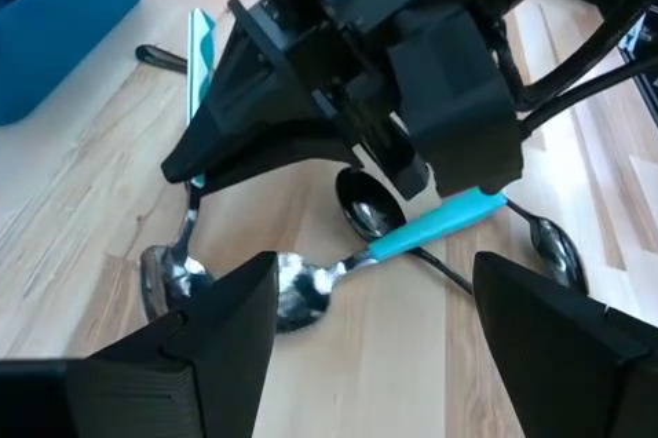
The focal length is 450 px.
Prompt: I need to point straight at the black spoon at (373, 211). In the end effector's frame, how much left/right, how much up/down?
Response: right 1.0 centimetres, then down 3.8 centimetres

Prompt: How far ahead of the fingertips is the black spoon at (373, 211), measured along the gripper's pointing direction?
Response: 13.4 centimetres

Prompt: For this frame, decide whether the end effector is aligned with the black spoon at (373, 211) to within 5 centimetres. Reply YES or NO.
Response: YES

